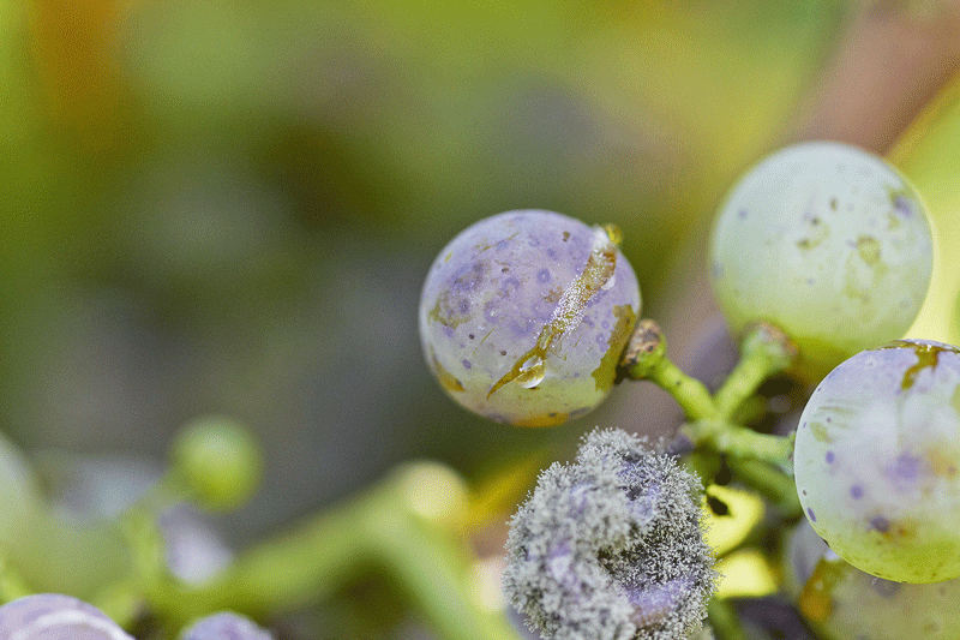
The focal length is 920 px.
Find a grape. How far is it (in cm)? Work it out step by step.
Position in the image: (823, 252)
Edges: (725, 202), (922, 303)
Apparent size = sqrt((922 - 725)^2 + (303 - 202)^2) = 221 px
True size ≈ 1.5 cm
Depth = focal length * true size / apparent size = 920 * 1.5 / 221 = 6.2 cm
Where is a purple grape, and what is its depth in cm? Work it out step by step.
Position in the image: (528, 316)
Edges: (442, 386), (615, 246)
Apparent size = sqrt((615 - 442)^2 + (386 - 246)^2) = 223 px
True size ≈ 1.3 cm
Depth = focal length * true size / apparent size = 920 * 1.3 / 223 = 5.4 cm
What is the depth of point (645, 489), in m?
0.05
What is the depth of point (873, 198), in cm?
6.2
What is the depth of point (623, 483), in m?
0.05
